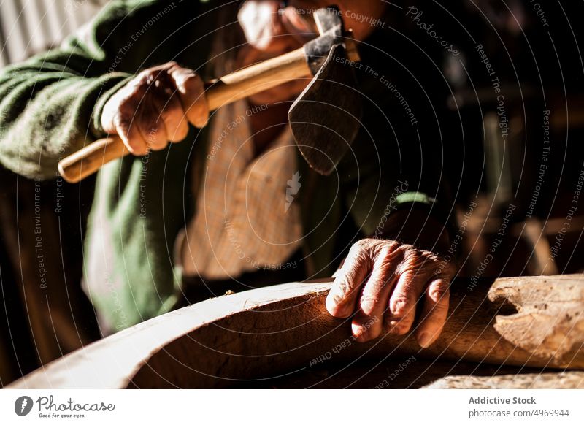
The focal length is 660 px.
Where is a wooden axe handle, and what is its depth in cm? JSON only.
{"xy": [214, 100], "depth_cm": 67.7}
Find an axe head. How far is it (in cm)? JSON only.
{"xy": [327, 98], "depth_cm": 68.3}
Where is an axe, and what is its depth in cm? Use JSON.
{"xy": [306, 115], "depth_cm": 68.5}
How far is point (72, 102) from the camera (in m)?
0.691
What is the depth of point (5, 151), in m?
0.738
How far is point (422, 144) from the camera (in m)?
0.868
